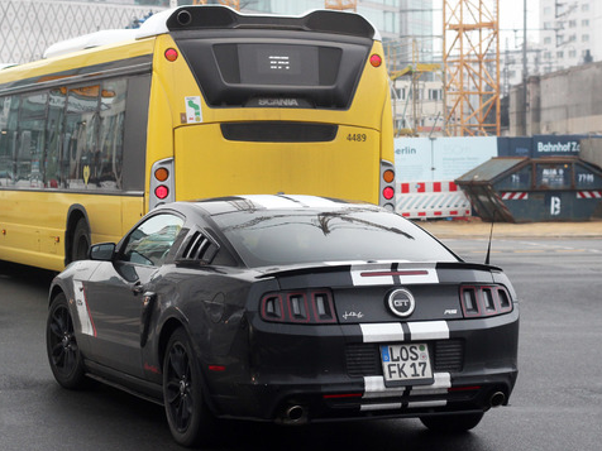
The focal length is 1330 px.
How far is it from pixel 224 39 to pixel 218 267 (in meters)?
6.78

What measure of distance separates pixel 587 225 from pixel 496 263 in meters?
13.5

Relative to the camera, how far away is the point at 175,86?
13.6 meters

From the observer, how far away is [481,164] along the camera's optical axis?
125 feet

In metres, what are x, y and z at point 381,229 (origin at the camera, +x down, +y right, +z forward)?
(0.02, 0.48, 8.02)

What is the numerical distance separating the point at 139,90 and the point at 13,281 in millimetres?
5489

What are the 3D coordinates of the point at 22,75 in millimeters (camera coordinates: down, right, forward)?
(-2011, -3727, 17785)

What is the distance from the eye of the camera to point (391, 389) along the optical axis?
682 cm

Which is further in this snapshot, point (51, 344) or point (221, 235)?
point (51, 344)

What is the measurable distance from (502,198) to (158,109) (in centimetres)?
2312

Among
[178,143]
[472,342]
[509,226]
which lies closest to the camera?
[472,342]

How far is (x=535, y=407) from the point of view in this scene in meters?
8.87

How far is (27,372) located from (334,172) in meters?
5.15

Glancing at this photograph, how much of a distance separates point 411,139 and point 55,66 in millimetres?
23363

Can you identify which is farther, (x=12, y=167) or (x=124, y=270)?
(x=12, y=167)

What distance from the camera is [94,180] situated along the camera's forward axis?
15.3 metres

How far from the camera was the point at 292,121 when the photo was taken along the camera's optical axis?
1414 centimetres

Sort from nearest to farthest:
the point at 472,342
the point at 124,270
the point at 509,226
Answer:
the point at 472,342 < the point at 124,270 < the point at 509,226

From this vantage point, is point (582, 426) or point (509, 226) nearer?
point (582, 426)

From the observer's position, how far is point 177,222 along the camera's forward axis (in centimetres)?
826

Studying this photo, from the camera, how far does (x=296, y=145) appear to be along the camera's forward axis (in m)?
14.2

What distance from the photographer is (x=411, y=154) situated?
39.2 meters

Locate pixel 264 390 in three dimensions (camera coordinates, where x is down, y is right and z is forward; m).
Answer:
(0.84, -0.18, 6.74)
